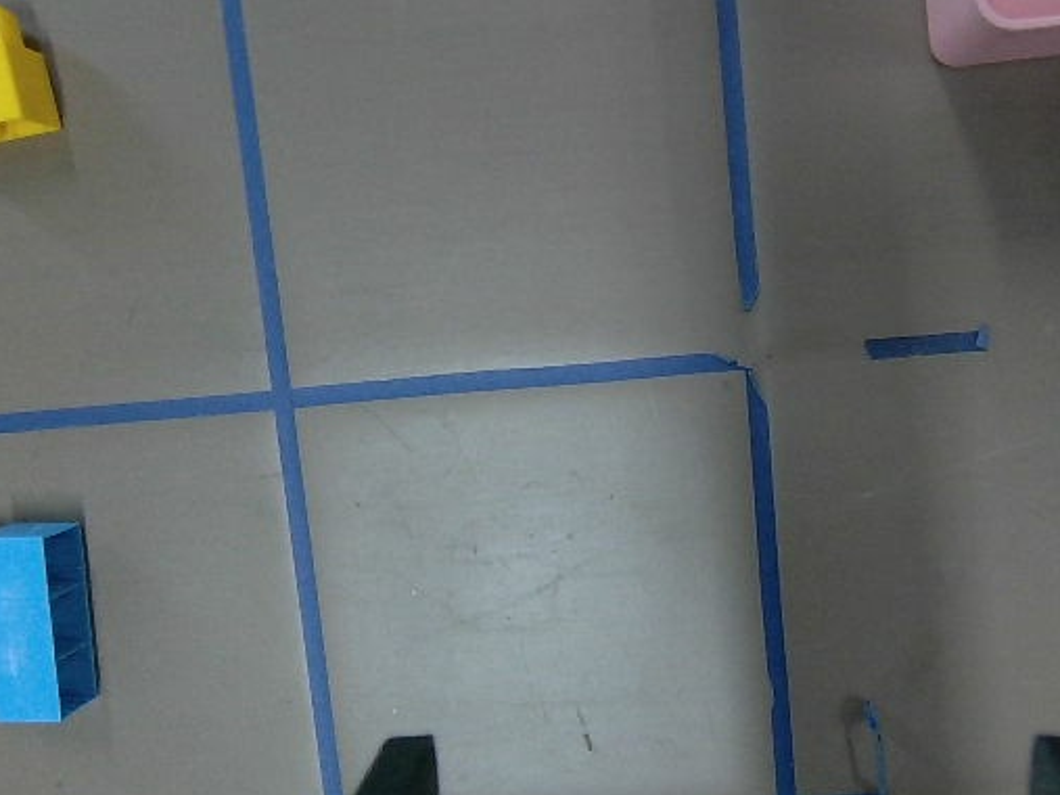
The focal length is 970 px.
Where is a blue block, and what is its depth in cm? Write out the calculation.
Position in the image: (44, 666)
Endpoints: (44, 524), (44, 720)
Size in the image = 720 − 524 = 196 px
Physical size ≈ 9.8 cm
Depth = focal length × physical size ÷ size in the image = 970 × 9.8 ÷ 196 = 48.5 cm
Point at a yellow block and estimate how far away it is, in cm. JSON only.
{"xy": [21, 86], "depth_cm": 45.2}
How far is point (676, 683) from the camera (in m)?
0.508
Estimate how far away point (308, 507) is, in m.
0.500
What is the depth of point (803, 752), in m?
0.511
